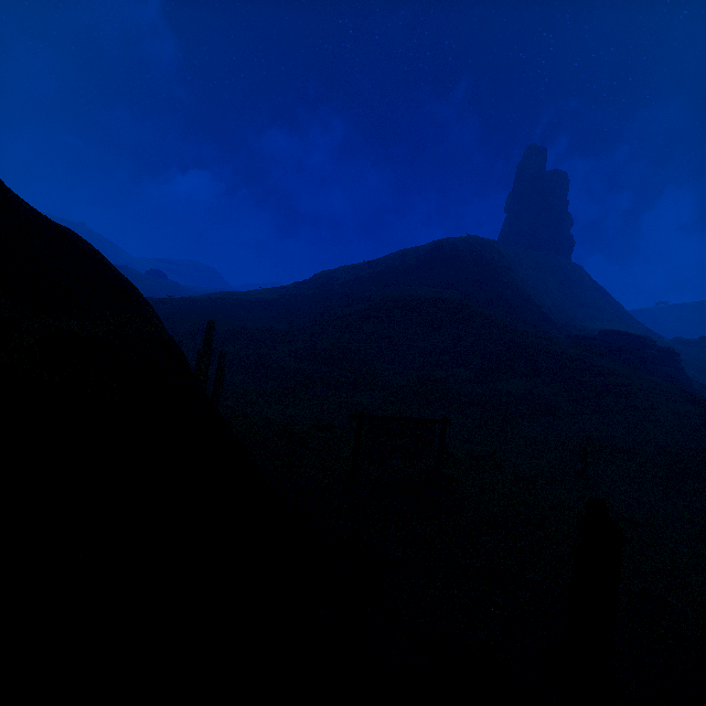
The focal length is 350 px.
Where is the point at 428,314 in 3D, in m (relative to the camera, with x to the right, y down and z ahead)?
(7.48, -3.77, 34.94)

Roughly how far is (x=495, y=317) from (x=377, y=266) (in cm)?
2335

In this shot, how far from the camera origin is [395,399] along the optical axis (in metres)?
24.9

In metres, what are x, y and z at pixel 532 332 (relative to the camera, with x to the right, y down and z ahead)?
(17.82, -2.03, 35.09)

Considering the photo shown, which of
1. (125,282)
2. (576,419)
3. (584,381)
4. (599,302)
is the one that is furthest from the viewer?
(599,302)

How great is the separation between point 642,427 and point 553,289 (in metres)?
51.8

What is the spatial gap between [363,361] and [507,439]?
45.1 feet

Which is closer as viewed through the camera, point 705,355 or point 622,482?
point 622,482

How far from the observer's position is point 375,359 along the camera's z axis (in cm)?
3089

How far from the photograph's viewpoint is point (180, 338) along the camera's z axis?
3462 centimetres

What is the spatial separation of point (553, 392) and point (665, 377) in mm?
18667

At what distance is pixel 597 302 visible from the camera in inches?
2896

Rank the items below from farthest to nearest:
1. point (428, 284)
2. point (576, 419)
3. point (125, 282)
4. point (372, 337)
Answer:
point (428, 284), point (372, 337), point (576, 419), point (125, 282)

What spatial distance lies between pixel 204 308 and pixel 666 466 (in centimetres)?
4426

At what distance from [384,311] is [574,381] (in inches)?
688

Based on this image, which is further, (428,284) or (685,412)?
(428,284)

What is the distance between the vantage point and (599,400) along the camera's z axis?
78.8 ft

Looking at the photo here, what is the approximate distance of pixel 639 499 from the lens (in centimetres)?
1287

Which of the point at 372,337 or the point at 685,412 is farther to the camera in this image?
the point at 372,337

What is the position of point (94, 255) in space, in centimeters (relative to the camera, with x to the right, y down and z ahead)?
(-681, -257, 930)

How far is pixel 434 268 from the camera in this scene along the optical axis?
48.7 m

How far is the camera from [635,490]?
13.8 metres

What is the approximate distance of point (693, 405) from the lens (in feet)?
79.4
